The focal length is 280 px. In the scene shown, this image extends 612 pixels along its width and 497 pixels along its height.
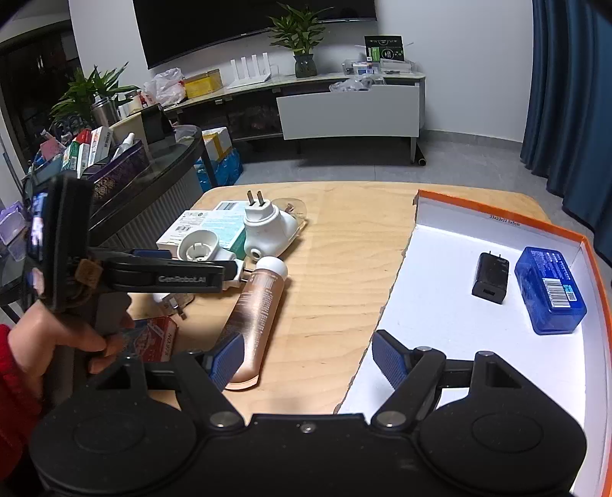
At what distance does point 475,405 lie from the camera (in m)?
0.055

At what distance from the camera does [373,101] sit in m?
0.996

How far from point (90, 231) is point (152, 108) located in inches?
17.95

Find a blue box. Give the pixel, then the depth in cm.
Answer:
[549,289], 19.5 cm

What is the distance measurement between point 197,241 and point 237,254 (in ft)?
0.161

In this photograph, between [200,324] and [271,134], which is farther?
[271,134]

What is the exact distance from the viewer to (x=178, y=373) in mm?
77

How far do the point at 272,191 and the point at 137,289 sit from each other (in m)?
0.326

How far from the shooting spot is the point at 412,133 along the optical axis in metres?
1.064

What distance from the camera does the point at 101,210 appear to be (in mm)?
387

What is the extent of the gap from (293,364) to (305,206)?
0.242m

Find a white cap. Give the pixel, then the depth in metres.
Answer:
(273,266), 0.272 metres

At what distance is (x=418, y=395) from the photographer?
0.066m

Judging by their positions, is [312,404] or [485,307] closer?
[312,404]

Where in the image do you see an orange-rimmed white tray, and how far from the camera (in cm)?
[451,306], 24.3 cm

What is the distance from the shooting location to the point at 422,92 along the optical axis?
1.071m

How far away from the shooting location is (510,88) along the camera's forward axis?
1053 millimetres

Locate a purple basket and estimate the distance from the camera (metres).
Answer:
(114,168), 0.398 metres

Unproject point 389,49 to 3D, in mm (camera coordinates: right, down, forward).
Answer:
(413, -1101, 1072)

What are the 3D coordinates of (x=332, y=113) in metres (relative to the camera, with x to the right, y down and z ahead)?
(0.105, -0.653, 1.064)

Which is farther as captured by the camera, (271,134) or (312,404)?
(271,134)

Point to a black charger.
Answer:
(491, 272)

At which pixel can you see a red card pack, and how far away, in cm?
[158, 338], 24.0 cm
